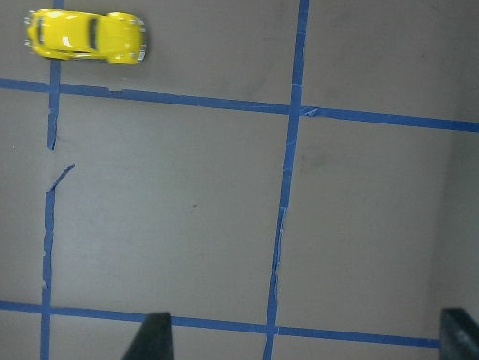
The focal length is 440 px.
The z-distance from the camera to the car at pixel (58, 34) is 418 mm.
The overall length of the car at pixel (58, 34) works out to 112 mm.
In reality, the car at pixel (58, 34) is 44 mm wide.
